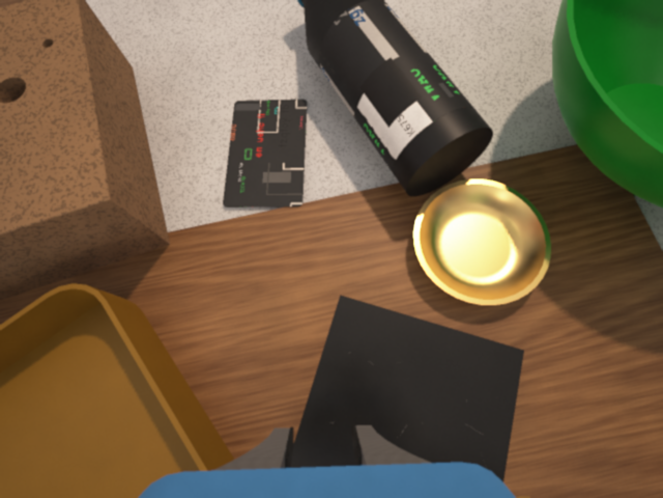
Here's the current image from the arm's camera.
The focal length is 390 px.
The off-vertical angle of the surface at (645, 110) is 90 degrees.
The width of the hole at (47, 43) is 0.007 m.
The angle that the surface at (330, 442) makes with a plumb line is 90 degrees.
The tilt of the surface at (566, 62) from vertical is 6 degrees.
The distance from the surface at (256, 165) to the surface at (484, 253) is 0.160 m.
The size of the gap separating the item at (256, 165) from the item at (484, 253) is 0.075 m.
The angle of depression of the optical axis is 71 degrees.
